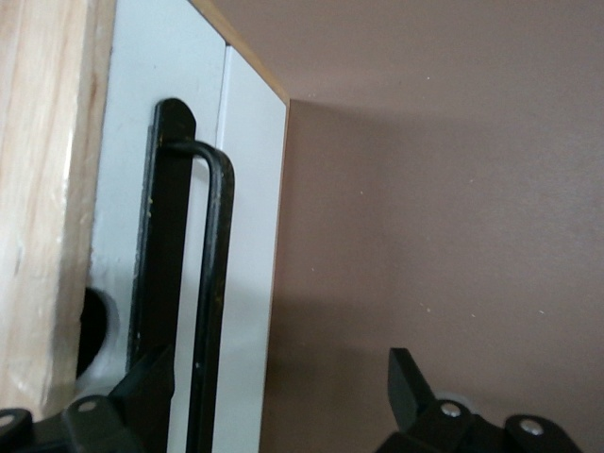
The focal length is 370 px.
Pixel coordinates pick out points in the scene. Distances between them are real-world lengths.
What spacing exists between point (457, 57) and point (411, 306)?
0.660 feet

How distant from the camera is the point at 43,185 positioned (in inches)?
5.01

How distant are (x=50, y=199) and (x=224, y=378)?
16.6 centimetres

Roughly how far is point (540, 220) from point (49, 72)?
0.30m

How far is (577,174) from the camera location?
0.850 feet

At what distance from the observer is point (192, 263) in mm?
187

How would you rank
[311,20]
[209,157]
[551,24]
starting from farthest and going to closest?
1. [311,20]
2. [551,24]
3. [209,157]

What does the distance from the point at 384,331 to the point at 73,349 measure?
22.3 cm

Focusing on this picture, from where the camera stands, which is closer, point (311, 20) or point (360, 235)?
point (360, 235)

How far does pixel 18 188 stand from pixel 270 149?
185mm

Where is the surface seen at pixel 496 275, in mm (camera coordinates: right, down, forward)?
(143, 33, 271)

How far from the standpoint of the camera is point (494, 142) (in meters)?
0.28

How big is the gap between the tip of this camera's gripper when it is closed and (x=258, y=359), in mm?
146

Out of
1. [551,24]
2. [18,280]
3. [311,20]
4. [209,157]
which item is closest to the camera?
[18,280]

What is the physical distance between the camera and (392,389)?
0.14 metres

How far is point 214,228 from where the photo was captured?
16.0cm

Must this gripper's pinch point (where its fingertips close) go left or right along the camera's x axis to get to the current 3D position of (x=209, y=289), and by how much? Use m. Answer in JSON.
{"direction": "left", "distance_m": 0.032}

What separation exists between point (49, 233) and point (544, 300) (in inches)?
11.71

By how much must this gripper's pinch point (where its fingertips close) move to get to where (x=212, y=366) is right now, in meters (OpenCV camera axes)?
(-0.031, -0.001, -0.001)

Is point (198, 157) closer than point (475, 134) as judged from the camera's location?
Yes

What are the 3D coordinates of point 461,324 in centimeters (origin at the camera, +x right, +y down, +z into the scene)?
(11.9, 7.1, 27.6)

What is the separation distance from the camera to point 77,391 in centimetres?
13.4

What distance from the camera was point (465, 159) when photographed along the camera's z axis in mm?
282

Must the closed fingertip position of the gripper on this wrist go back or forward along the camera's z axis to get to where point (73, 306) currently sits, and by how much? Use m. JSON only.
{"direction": "back", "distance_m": 0.035}

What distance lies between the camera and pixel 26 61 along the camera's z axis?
0.13 meters

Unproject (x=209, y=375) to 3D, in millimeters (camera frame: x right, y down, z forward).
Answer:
(-42, 64, 161)

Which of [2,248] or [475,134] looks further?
[475,134]
